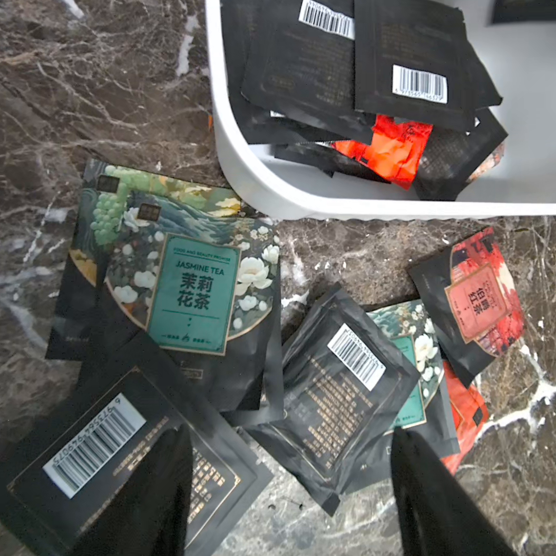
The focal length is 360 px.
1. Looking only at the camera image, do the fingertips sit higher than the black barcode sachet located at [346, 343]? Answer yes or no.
No
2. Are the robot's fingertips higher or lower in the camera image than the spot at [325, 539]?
Higher
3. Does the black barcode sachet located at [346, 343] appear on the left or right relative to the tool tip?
Right
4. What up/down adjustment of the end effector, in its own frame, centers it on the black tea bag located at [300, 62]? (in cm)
Up 8.4 centimetres
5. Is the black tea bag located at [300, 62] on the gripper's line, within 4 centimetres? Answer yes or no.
No
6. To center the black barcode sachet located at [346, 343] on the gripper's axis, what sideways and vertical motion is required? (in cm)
Right 2.7 centimetres / down 5.3 centimetres
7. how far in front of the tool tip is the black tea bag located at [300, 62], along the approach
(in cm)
15.8 centimetres
